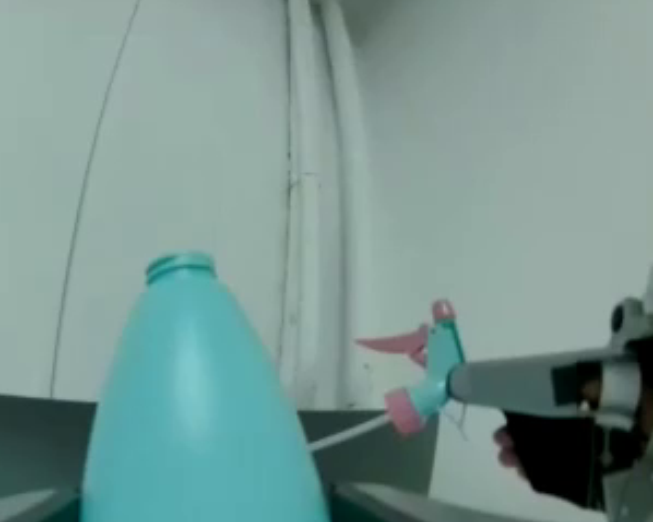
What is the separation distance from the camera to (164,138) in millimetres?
666

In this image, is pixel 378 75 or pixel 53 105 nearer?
pixel 53 105

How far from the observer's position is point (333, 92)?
1184mm

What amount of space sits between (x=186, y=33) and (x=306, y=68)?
14.18 inches

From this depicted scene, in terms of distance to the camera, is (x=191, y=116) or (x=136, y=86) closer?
(x=136, y=86)

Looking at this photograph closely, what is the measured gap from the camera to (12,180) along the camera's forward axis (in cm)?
41.2

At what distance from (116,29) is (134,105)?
24.6cm

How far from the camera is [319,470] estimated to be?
439 millimetres

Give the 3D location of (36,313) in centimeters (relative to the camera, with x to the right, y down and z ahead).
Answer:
(-47.1, 7.1, 39.7)

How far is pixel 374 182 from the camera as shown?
49.24 inches

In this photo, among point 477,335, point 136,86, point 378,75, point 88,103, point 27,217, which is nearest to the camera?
point 27,217

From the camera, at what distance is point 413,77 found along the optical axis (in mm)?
1262

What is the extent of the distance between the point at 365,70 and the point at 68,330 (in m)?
1.517

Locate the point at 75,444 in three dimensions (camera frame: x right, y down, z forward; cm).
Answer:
(-24.3, 18.5, 23.0)

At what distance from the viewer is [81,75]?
55.4 cm

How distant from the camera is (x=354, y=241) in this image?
954mm

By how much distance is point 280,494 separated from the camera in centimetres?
5.9

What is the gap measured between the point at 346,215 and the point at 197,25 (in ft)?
2.282

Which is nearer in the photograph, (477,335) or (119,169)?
(119,169)

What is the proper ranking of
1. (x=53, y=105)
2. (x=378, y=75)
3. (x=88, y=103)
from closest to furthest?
(x=53, y=105) < (x=88, y=103) < (x=378, y=75)

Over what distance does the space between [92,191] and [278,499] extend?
0.659 meters

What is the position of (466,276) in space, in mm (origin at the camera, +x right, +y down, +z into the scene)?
(382, 33, 945)

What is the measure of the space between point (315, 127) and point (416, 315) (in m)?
0.589
